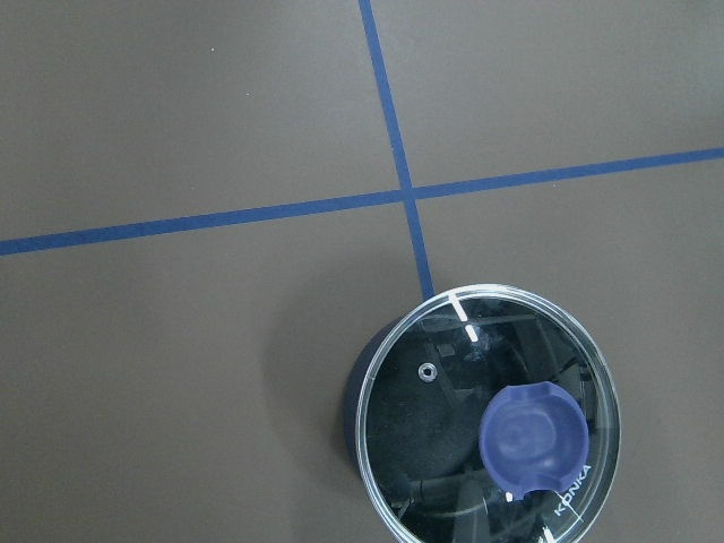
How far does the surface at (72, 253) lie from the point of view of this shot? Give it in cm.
36.7 centimeters.

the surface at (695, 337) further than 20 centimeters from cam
Yes.

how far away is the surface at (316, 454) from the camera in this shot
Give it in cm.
38.2 centimeters.

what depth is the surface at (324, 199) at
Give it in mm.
411 millimeters.

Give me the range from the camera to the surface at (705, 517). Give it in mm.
441 millimeters.

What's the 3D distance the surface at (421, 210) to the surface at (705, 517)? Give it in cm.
35.4 centimeters.

